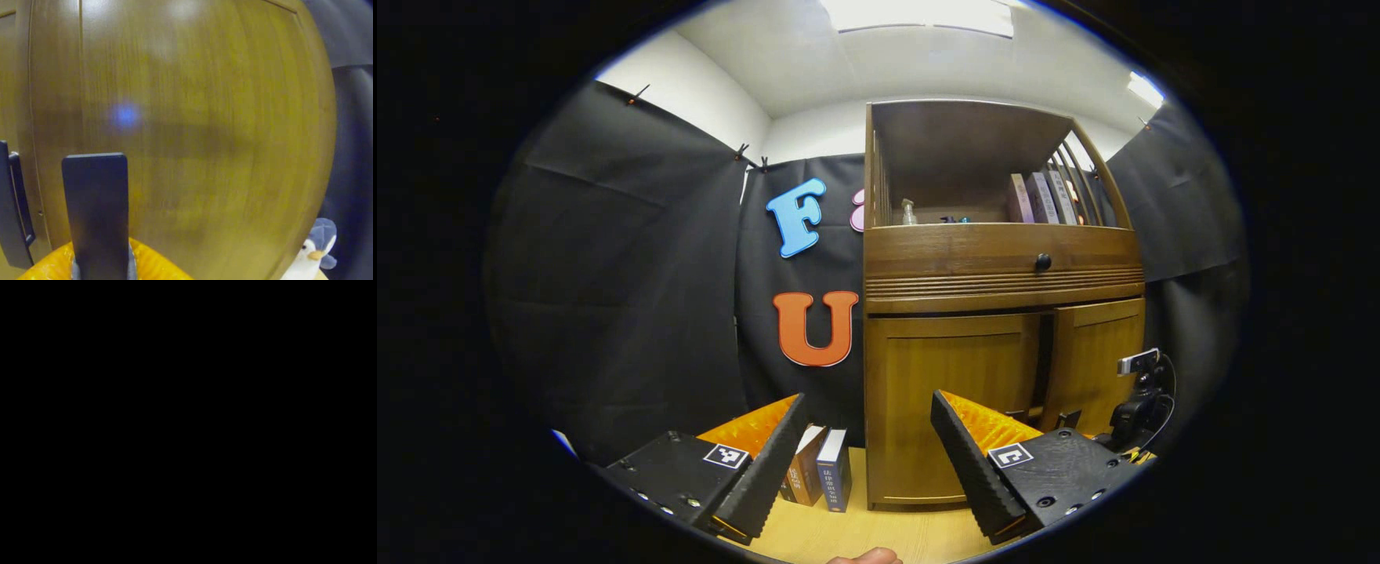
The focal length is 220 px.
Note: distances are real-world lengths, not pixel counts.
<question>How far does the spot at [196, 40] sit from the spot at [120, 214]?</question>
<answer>roughly 5.2 inches</answer>
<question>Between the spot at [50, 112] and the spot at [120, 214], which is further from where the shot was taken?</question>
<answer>The spot at [50, 112], it's more distant.</answer>
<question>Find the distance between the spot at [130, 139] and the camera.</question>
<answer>I'd estimate 5.4 inches.</answer>
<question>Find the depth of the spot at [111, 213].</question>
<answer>Roughly 3.8 inches from the viewpoint.</answer>
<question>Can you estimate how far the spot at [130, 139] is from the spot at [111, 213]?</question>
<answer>They're about 2.3 inches apart.</answer>
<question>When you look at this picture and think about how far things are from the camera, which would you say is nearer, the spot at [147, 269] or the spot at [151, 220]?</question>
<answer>That would be the spot at [147, 269].</answer>
